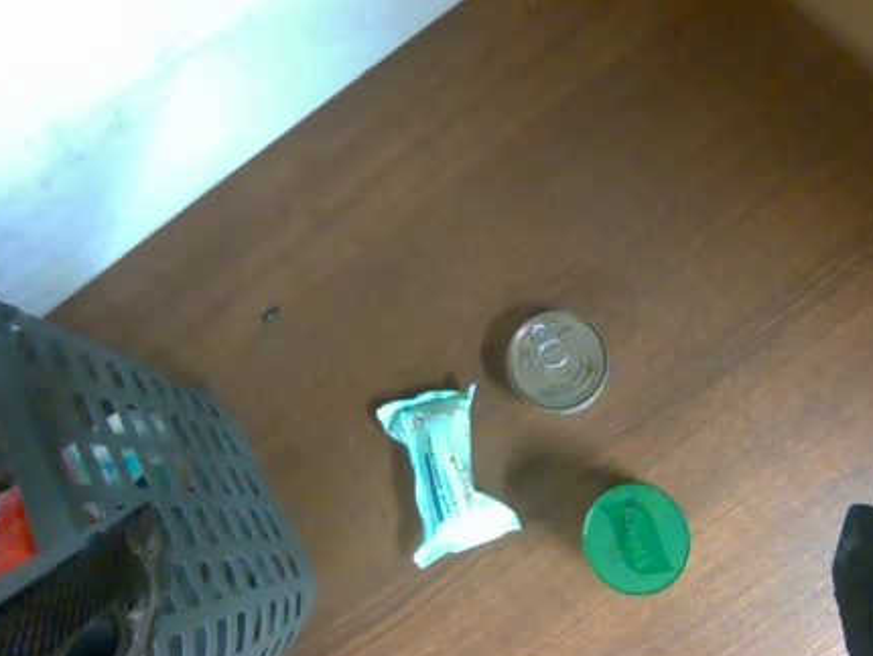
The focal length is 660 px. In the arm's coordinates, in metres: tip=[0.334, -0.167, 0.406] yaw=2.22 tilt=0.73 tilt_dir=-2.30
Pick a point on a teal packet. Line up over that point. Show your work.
Teal packet: pixel (467, 518)
Where the gripper would land: (595, 501)
Offset right in the picture: about -0.089 m
Offset up in the picture: about -0.013 m
Picture right, in the arm's axes = (cos(yaw), sin(yaw)) = (cos(2.22), sin(2.22)) = (-0.605, 0.797)
Picture up, in the arm's axes = (-sin(yaw), cos(yaw)) = (-0.797, -0.605)
Move = offset right * picture right + offset up * picture up = -0.089 * (-0.605, 0.797) + (-0.013) * (-0.797, -0.605) = (0.064, -0.063) m
Target = tip + move = (0.334, -0.167) + (0.064, -0.063) = (0.398, -0.230) m
Length of the move = sqrt(0.064^2 + (-0.063)^2) = 0.090 m
Lined up already (within 0.02 m)? 0.090 >= 0.02, so no
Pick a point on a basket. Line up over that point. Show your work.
Basket: pixel (5, 407)
Where the gripper would land: (595, 501)
Offset right in the picture: about -0.242 m
Offset up in the picture: about 0.038 m
Picture right, in the arm's axes = (cos(yaw), sin(yaw)) = (cos(2.22), sin(2.22)) = (-0.605, 0.797)
Picture up, in the arm's axes = (-sin(yaw), cos(yaw)) = (-0.797, -0.605)
Move = offset right * picture right + offset up * picture up = -0.242 * (-0.605, 0.797) + 0.038 * (-0.797, -0.605) = (0.116, -0.216) m
Target = tip + move = (0.334, -0.167) + (0.116, -0.216) = (0.450, -0.383) m
Length of the move = sqrt(0.116^2 + (-0.216)^2) = 0.245 m
Lined up already (within 0.02 m)? 0.245 >= 0.02, so no
